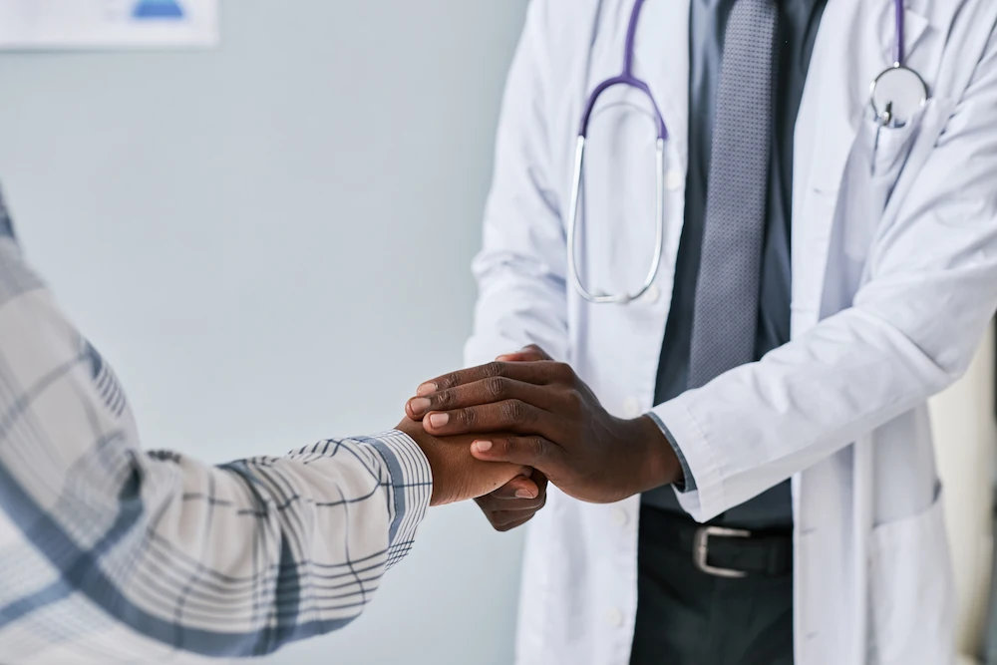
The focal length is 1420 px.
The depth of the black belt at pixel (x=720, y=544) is 114 centimetres.
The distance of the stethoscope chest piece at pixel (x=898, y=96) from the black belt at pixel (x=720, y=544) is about 38 centimetres.
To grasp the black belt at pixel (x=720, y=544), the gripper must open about 4 centimetres.
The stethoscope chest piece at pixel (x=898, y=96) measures 4 centimetres across.
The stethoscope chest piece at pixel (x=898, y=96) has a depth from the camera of 110 centimetres.
